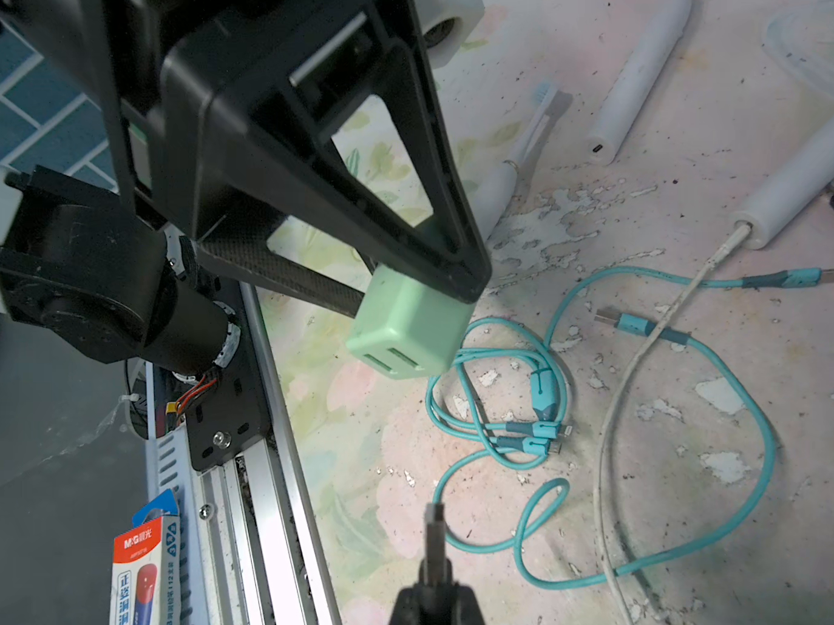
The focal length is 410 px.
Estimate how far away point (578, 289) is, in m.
0.26
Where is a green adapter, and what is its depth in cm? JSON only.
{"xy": [411, 323], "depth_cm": 13.6}
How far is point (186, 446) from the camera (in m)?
0.34
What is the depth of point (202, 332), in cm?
31.7
